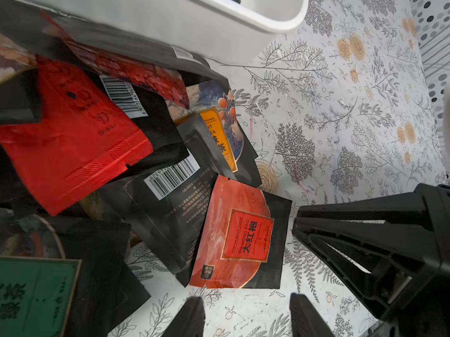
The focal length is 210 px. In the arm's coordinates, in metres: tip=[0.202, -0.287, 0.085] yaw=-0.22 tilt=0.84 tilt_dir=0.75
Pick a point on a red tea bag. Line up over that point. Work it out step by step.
Red tea bag: at (68, 153)
Going straight down, the gripper lands at: (193, 276)
Error right in the picture ≈ -0.075 m
Error up in the picture ≈ 0.064 m
Picture right, in the arm's axes = (cos(yaw), sin(yaw)) = (cos(-0.22), sin(-0.22)) = (0.976, -0.218)
Picture up, in the arm's axes = (-sin(yaw), cos(yaw)) = (0.218, 0.976)
Move = error right × picture right + error up × picture up = -0.075 × (0.976, -0.218) + 0.064 × (0.218, 0.976) = (-0.059, 0.079) m
New position = tip + move = (0.202, -0.287) + (-0.059, 0.079) = (0.143, -0.208) m
Length of the move = √((-0.059)² + 0.079²) = 0.099 m
Already lined up (within 0.02 m)? 0.099 ≥ 0.02, so no
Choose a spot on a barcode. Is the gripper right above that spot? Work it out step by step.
Barcode: at (168, 178)
Going straight down, the gripper lands at: (193, 276)
Error right in the picture ≈ -0.024 m
Error up in the picture ≈ 0.062 m
Picture right, in the arm's axes = (cos(yaw), sin(yaw)) = (cos(-0.22), sin(-0.22)) = (0.976, -0.218)
Picture up, in the arm's axes = (-sin(yaw), cos(yaw)) = (0.218, 0.976)
Move = error right × picture right + error up × picture up = -0.024 × (0.976, -0.218) + 0.062 × (0.218, 0.976) = (-0.010, 0.066) m
New position = tip + move = (0.202, -0.287) + (-0.010, 0.066) = (0.192, -0.221) m
Length of the move = √((-0.010)² + 0.066²) = 0.067 m
Lined up (within 0.02 m)? 0.067 ≥ 0.02, so no
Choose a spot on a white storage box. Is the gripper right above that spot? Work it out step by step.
White storage box: at (222, 30)
Going straight down, the gripper lands at: (193, 276)
Error right in the picture ≈ -0.001 m
Error up in the picture ≈ 0.159 m
Picture right, in the arm's axes = (cos(yaw), sin(yaw)) = (cos(-0.22), sin(-0.22)) = (0.976, -0.218)
Picture up, in the arm's axes = (-sin(yaw), cos(yaw)) = (0.218, 0.976)
Move = error right × picture right + error up × picture up = -0.001 × (0.976, -0.218) + 0.159 × (0.218, 0.976) = (0.034, 0.155) m
New position = tip + move = (0.202, -0.287) + (0.034, 0.155) = (0.236, -0.132) m
Length of the move = √(0.034² + 0.155²) = 0.159 m
Lined up (within 0.02 m)? 0.159 ≥ 0.02, so no
